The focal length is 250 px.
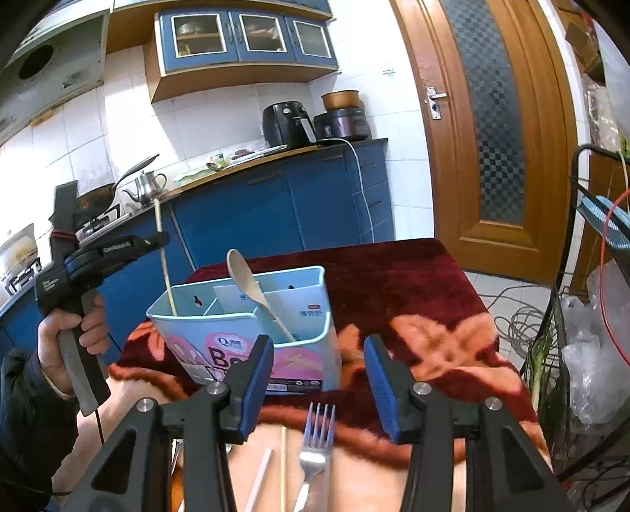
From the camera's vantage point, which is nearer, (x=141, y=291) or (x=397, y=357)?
(x=397, y=357)

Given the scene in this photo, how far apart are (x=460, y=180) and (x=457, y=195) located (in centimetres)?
8.9

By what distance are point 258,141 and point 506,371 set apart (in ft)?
5.041

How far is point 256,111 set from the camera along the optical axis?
1.317m

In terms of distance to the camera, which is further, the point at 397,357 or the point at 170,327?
the point at 397,357

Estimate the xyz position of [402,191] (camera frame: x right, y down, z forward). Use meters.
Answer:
(0.546, -0.415, 1.479)

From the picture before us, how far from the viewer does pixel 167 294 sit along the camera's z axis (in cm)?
25.9

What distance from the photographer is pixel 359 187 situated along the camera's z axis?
1302 millimetres

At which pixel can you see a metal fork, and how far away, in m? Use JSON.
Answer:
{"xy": [314, 447], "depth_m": 0.164}

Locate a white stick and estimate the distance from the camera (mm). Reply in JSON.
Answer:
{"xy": [256, 484], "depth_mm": 135}

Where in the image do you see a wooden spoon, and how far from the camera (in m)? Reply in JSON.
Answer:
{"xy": [251, 285], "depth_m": 0.231}

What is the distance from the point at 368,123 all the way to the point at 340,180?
55.8cm

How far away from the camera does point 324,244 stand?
119.4cm

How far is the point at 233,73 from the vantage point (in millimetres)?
977

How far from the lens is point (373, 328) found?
285 mm

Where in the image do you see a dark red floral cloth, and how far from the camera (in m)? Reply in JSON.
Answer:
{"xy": [398, 279], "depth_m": 0.364}

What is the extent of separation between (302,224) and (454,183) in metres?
0.823

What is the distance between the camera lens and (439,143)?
1.085 meters

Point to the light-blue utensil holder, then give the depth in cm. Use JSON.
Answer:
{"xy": [251, 325], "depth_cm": 18.8}

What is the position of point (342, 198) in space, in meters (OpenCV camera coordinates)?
(0.136, -0.286, 1.229)

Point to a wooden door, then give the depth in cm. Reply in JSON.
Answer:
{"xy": [492, 115], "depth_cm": 83.9}

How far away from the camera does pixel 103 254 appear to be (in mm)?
164

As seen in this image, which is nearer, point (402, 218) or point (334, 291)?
point (334, 291)
